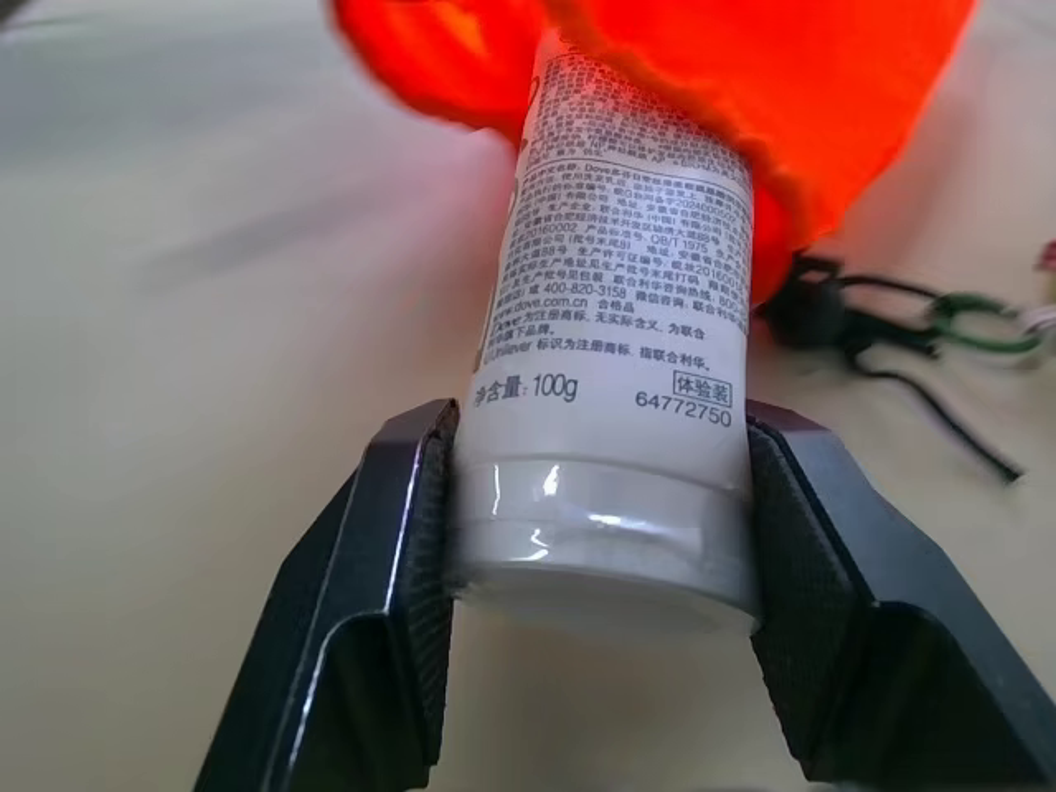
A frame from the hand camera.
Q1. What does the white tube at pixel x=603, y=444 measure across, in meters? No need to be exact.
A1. It's about 0.04 meters across.

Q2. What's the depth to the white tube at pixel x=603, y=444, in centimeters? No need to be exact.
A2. Close to 7 centimeters.

